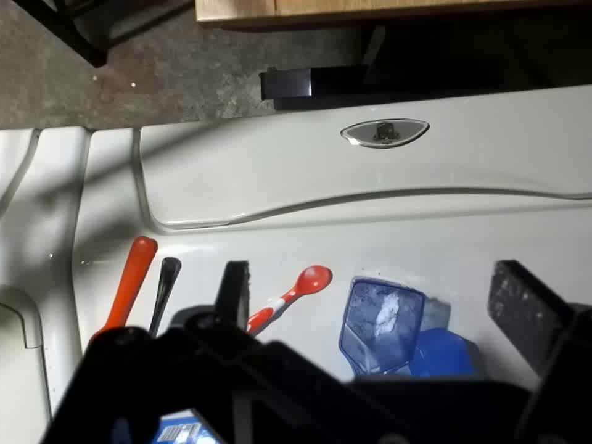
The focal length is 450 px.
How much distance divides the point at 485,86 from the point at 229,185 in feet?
3.157

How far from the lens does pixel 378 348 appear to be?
1.366ft

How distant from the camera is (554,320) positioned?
127mm

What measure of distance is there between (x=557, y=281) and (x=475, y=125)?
0.575 feet

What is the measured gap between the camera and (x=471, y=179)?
0.461m

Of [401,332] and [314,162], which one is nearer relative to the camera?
[401,332]

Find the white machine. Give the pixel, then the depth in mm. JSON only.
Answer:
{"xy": [553, 237], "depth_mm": 448}

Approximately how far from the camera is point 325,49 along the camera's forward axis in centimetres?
126.9

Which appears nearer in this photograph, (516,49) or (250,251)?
(250,251)

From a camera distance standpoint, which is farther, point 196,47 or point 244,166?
point 196,47

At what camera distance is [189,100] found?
4.264ft

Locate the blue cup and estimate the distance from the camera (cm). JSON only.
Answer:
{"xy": [383, 327], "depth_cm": 41.9}

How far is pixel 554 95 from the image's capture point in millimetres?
479

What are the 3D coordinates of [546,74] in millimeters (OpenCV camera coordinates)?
(661, -390, 1215)

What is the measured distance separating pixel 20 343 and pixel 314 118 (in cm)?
39.8

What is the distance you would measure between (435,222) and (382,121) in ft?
0.406

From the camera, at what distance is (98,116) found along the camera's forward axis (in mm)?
1313

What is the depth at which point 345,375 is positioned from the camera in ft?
1.533

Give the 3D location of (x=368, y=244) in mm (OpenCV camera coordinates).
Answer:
(73, 23, 458)
